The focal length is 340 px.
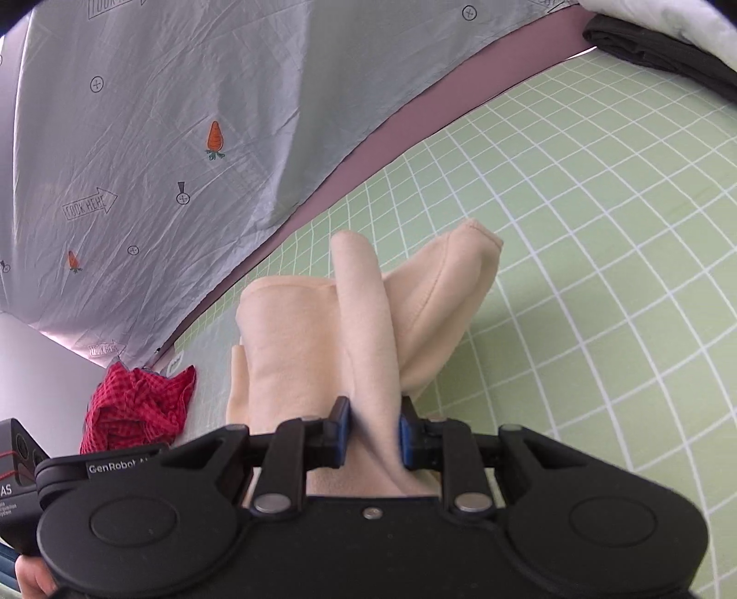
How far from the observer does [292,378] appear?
0.472ft

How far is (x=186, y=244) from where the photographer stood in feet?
2.050

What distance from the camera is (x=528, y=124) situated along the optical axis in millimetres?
354

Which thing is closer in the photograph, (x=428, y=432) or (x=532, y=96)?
(x=428, y=432)

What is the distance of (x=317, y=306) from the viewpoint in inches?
6.28

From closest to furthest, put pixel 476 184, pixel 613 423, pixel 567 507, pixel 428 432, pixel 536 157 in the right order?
pixel 567 507, pixel 428 432, pixel 613 423, pixel 536 157, pixel 476 184

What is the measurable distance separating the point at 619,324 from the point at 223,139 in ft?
1.880

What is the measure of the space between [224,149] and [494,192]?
1.403 ft

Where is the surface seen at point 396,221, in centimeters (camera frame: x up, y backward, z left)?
(12.2, -42.0, -2.5)

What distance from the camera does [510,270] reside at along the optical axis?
0.901 ft

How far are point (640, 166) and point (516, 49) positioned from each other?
32.3cm

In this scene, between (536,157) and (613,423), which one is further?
(536,157)

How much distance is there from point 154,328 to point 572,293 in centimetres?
93.9

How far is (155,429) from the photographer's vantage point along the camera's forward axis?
1.630 ft

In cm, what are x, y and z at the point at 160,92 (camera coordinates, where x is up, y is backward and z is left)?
(34.6, -36.1, 33.0)

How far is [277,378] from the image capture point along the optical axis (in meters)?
0.145

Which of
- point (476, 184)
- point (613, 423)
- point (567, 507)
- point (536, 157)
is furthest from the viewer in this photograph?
point (476, 184)

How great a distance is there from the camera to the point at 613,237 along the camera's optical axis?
22.1cm

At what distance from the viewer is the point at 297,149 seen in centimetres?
49.2

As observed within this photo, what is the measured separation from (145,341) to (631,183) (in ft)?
3.548

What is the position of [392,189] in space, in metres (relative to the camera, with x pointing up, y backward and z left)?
(0.185, -0.468, -0.022)

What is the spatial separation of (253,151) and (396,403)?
1.696ft

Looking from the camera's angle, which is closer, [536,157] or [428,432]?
[428,432]
